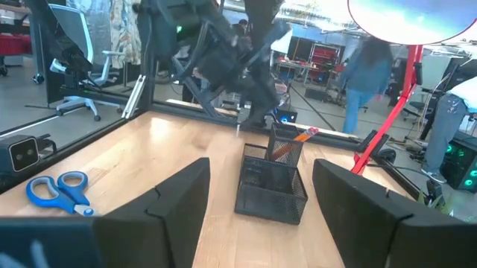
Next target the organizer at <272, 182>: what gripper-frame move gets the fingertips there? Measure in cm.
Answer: 5.9 centimetres to the right, then 21.0 centimetres down, then 32.5 centimetres forward.
